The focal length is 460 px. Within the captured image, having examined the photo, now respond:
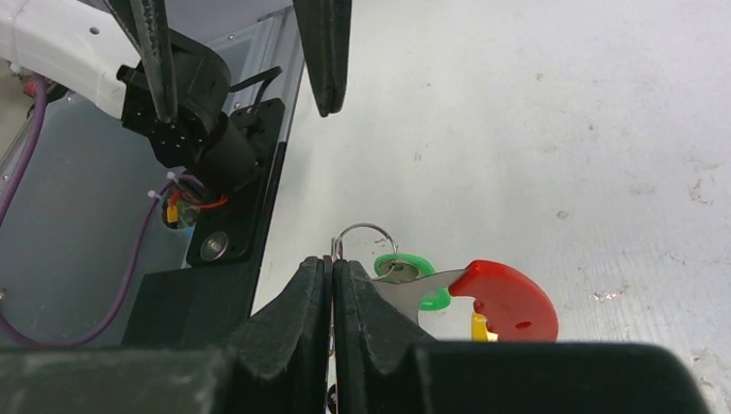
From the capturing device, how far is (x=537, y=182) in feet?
1.108

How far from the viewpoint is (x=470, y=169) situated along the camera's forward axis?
36.7cm

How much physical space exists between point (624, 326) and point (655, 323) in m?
0.016

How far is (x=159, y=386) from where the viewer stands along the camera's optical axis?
3.1 cm

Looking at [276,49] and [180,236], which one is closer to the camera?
[180,236]

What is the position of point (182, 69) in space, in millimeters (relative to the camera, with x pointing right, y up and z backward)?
(-147, 110, -363)

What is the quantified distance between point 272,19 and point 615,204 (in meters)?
0.510

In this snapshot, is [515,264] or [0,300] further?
[0,300]

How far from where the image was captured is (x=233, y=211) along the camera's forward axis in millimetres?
436

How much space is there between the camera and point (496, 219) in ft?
1.092

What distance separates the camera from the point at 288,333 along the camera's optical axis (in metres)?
0.086

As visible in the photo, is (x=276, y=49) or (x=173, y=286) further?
(x=276, y=49)

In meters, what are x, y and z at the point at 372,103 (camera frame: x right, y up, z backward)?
(0.007, 0.101, -0.457)

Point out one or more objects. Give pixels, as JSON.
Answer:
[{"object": "yellow tag", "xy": [477, 325]}]

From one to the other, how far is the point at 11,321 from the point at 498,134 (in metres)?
0.544

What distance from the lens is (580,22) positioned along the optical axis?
41.1 centimetres

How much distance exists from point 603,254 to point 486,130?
0.455 ft

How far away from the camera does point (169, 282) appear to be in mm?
422
